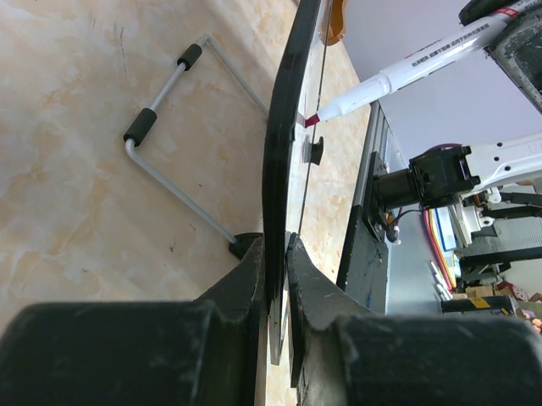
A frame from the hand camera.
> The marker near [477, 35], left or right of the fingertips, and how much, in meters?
It's 0.073 m to the right.
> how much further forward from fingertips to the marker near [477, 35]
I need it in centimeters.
About 4.4 cm along the axis.
